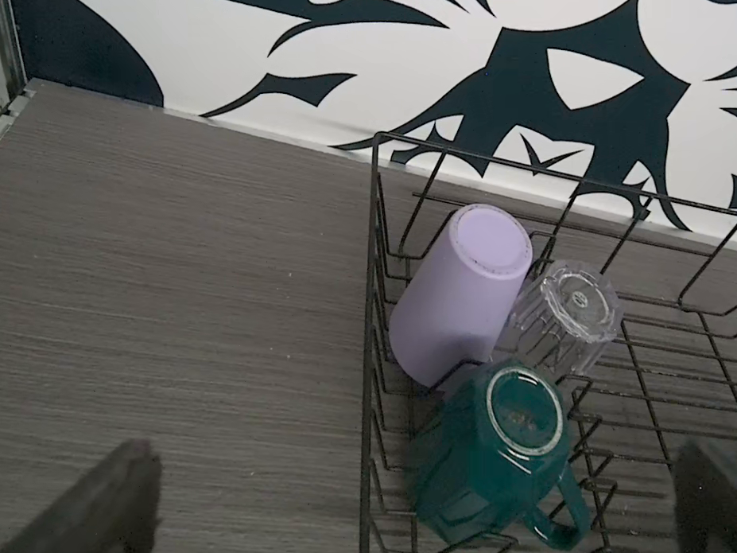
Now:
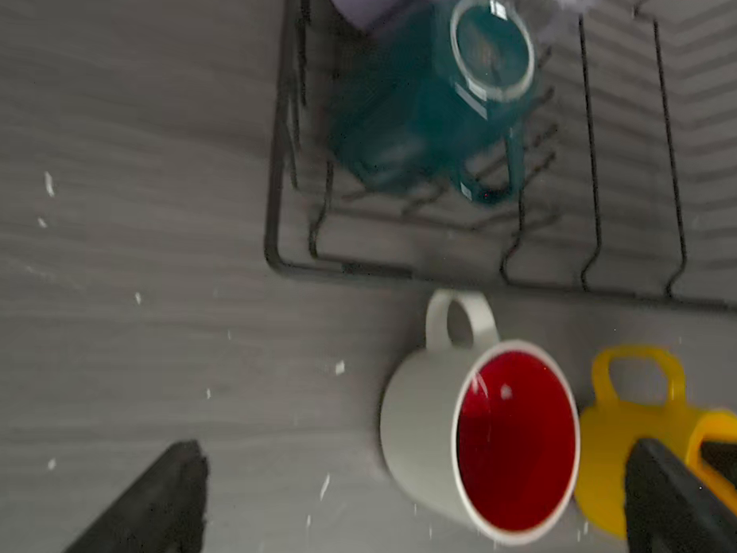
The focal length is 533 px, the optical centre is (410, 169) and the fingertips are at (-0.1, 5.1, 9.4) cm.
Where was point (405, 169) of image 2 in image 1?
[477, 524]
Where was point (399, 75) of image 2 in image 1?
[453, 443]
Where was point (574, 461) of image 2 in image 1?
out of view
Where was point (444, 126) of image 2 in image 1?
[498, 485]
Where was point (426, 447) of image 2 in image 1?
out of view
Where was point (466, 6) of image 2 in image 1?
[496, 380]
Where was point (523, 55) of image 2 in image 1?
[551, 412]
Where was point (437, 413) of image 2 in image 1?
out of view
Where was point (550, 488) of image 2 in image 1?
out of view
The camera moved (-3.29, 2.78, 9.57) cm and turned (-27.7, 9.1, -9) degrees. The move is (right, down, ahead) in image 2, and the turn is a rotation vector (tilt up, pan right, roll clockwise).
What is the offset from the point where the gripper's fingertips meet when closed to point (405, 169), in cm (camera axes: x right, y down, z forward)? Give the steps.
Same point in image 1: (477, 524)
Lens distortion: small, but non-square pixels can throw off triangulation
Estimated depth ≈ 28.3 cm
Right of the camera = (x - centre x) * depth / focal length = (405 - 410) * 28.3 / 533 = -0.3 cm
Down from the camera = (y - centre y) * depth / focal length = (169 - 169) * 28.3 / 533 = 0.0 cm
Offset = (right, down, depth) - fingertips = (-0.3, 0.0, 28.3) - (-0.1, 5.1, 9.4) = (-0.2, -5.1, 18.9) cm
Is that point where the fingertips would close? no
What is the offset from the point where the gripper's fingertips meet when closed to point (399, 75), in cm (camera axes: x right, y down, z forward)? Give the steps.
Same point in image 1: (453, 443)
Lens distortion: small, but non-square pixels can throw off triangulation
Estimated depth ≈ 24.6 cm
Right of the camera ≈ -0.5 cm
Down from the camera ≈ -4.1 cm
Offset = (right, down, depth) - fingertips = (-0.5, -4.1, 24.6) - (-0.1, 5.1, 9.4) = (-0.4, -9.2, 15.2) cm
Is that point where the fingertips would close? no
